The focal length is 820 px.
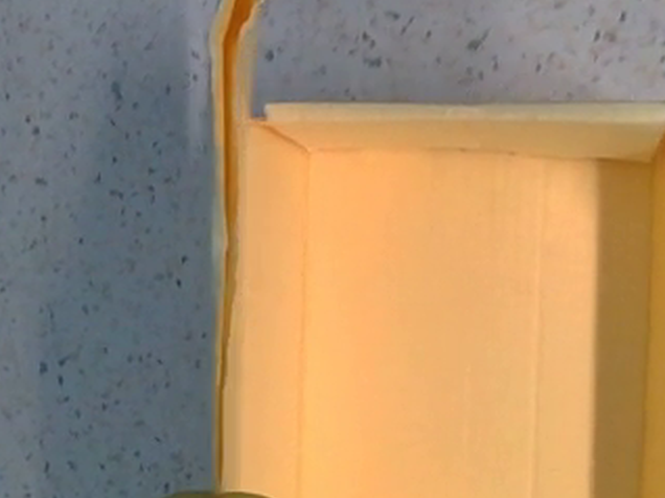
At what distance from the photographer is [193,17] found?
0.289 m

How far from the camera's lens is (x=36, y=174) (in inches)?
12.03

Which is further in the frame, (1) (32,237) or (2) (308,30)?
(1) (32,237)

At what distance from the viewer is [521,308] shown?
0.818 feet

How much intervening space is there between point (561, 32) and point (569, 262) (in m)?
0.069

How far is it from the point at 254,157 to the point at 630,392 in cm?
12.5

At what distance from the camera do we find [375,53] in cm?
27.0

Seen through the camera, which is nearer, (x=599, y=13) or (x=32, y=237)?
(x=599, y=13)

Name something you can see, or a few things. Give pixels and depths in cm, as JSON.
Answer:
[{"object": "box", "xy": [459, 392], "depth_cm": 25.2}]

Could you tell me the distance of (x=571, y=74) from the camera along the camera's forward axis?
25.4cm

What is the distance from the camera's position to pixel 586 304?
0.246m

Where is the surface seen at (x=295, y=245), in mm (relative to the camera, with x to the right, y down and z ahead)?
(-12, -1, 253)

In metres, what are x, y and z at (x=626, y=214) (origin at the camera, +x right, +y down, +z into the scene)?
(0.082, -0.010, 0.244)

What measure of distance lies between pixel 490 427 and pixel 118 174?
0.510 ft

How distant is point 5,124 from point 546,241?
208mm

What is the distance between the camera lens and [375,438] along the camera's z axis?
0.256m

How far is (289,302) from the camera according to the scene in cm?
25.1

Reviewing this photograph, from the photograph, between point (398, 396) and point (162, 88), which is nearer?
point (398, 396)
